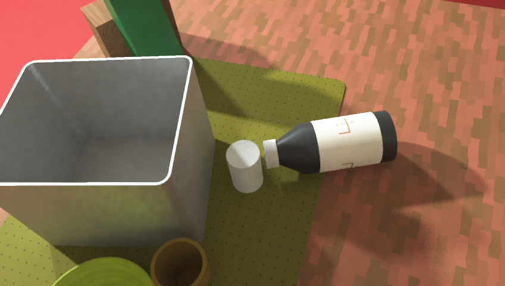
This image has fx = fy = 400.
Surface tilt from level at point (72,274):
56°
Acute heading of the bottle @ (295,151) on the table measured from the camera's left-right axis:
7°
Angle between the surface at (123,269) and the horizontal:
54°
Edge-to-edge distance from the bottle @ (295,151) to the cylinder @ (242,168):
0.005 metres
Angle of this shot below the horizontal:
54°
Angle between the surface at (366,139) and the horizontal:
34°
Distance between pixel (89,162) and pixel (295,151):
0.246 metres
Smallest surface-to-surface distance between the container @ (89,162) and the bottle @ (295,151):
0.059 metres
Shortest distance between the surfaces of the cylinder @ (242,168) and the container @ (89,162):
0.025 metres
